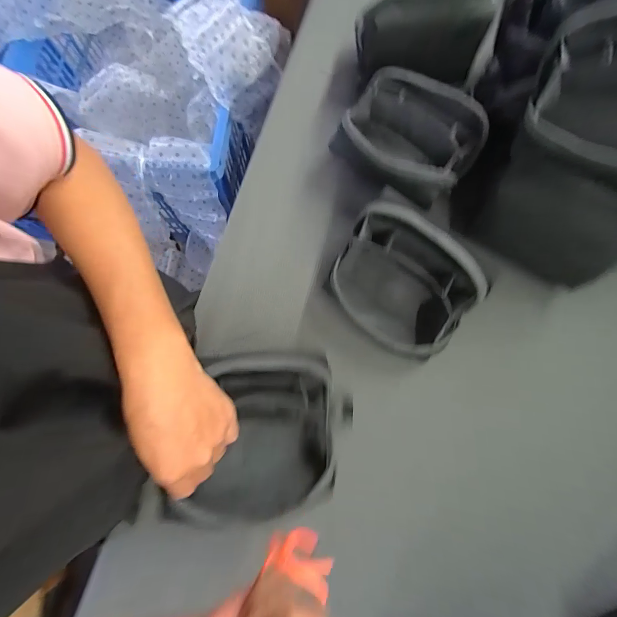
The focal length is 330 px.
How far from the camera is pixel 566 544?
1.310 feet

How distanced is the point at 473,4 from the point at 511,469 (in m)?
0.591

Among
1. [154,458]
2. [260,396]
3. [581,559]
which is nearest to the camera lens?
[154,458]

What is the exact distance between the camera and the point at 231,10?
0.831m

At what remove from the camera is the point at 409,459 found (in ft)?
1.567

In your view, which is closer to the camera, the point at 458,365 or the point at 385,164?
the point at 385,164

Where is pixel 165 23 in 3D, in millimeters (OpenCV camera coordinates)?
(-500, -997, 1157)

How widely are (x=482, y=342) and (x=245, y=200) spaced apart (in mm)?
478

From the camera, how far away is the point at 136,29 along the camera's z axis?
1179 mm

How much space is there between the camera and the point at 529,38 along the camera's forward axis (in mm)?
413

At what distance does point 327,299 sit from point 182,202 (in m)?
0.682

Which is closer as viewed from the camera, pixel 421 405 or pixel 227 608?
pixel 227 608

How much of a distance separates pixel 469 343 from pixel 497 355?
0.139 feet

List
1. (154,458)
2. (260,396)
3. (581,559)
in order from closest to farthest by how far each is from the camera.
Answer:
(154,458)
(260,396)
(581,559)

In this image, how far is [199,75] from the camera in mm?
1009

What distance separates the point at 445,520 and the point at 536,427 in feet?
0.604

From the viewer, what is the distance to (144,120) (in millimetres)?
1075

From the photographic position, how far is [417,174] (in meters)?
0.386

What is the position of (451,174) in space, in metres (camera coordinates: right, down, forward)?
(0.179, -0.168, 0.413)

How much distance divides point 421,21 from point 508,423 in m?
0.545

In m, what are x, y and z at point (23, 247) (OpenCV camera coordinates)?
(-0.181, -0.039, 0.210)

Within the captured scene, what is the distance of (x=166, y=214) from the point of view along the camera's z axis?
3.937 feet
